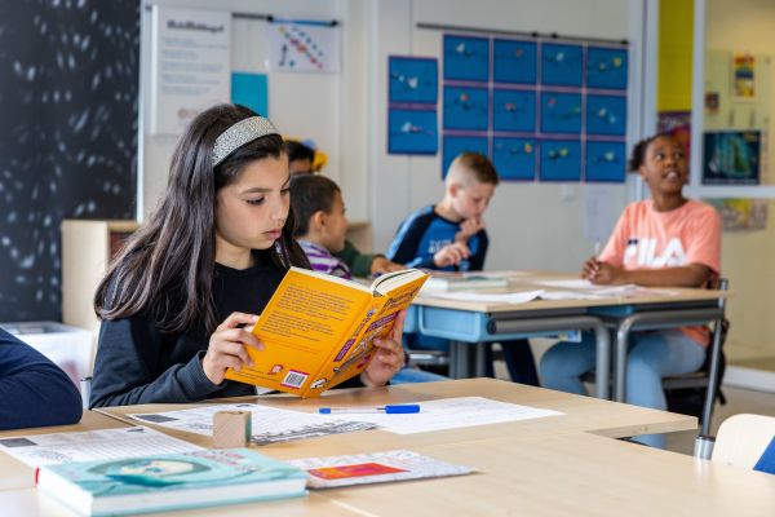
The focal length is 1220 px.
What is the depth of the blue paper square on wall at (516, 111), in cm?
687.5
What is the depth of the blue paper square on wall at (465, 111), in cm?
670.3
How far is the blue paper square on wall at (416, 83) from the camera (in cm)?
648.4
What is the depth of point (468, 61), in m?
6.684
